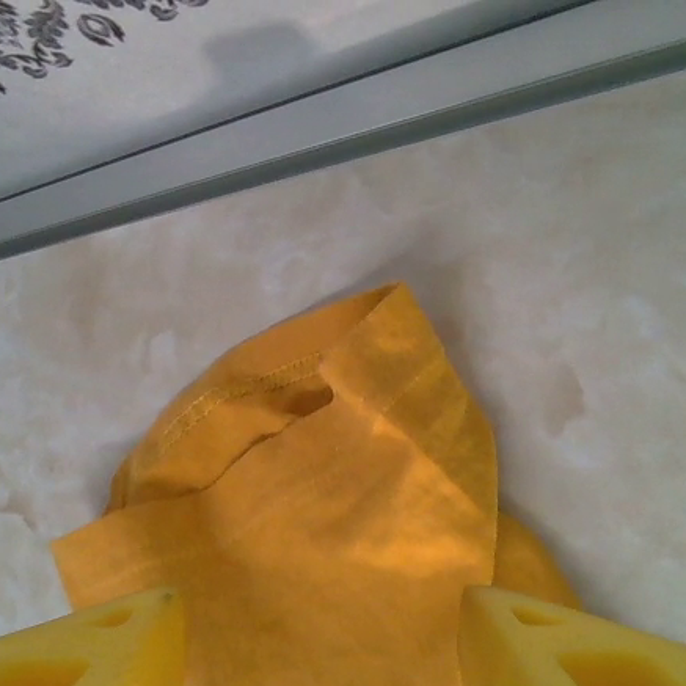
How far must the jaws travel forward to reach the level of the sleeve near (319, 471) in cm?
around 9.1 cm
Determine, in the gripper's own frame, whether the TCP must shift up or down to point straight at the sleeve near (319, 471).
down
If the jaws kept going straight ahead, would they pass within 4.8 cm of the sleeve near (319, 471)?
yep
